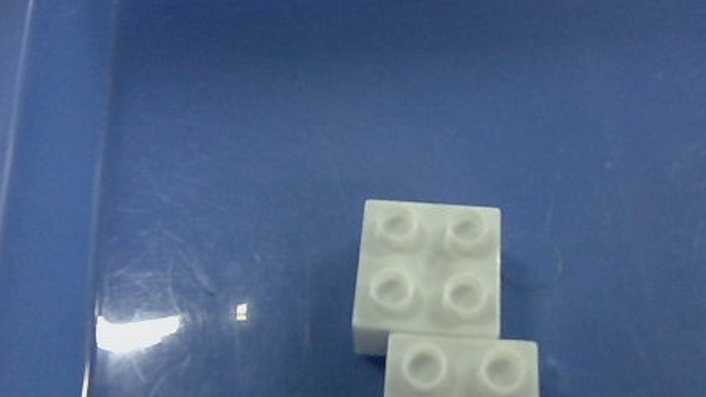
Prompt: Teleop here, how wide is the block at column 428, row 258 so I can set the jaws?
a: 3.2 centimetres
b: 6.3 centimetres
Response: a

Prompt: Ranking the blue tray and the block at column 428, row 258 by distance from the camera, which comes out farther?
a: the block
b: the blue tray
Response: b

